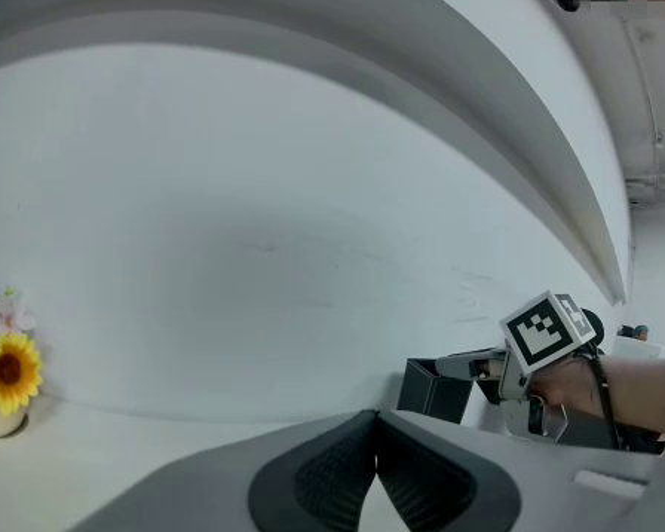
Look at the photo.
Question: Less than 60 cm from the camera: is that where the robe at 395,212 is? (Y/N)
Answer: I can't see the robe here.

Question: Let me know the depth of the point at 348,397.
Answer: Roughly 35.3 cm from the viewpoint.

Question: How far away from the viewer does the point at 416,379 sit?
Answer: The point at 416,379 sits about 31.7 cm away.

Question: Distance of the holder at 432,390 from the lens?
Answer: 27.6 cm from the camera.

